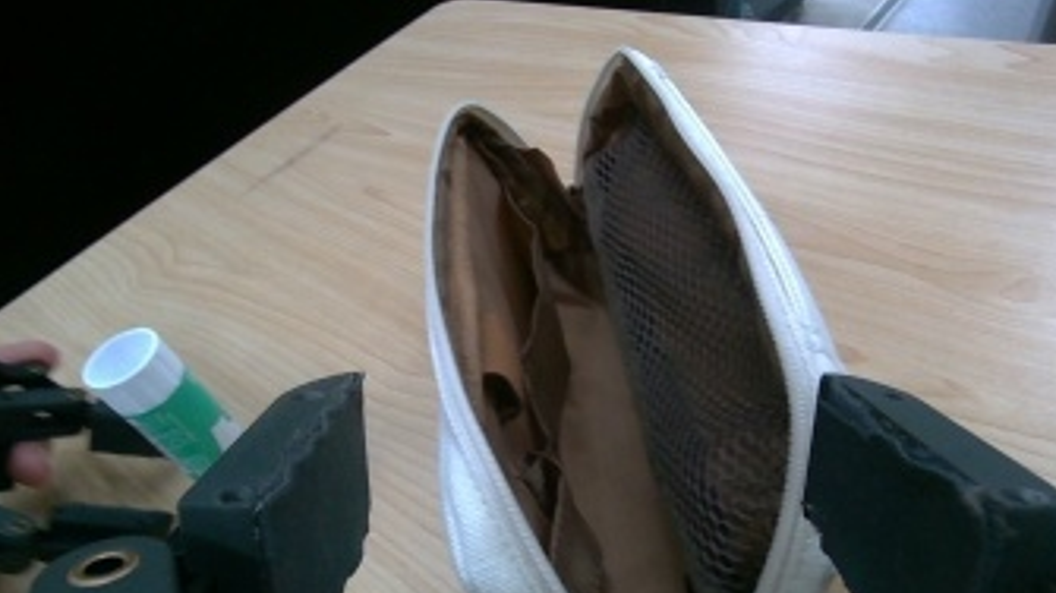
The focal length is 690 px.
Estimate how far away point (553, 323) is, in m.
0.259
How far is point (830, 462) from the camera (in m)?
0.091
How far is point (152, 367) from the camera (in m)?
0.219
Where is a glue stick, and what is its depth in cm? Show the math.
Position in the image: (140, 380)
Edges: (137, 423), (188, 372)
Size in pixels = √((188 - 137)² + (423 - 372)²) = 72 px
Real size ≈ 2.3 cm
Depth = focal length × real size / size in pixels = 690 × 2.3 / 72 = 22.0 cm
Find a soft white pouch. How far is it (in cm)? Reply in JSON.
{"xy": [632, 348], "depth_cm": 22.3}
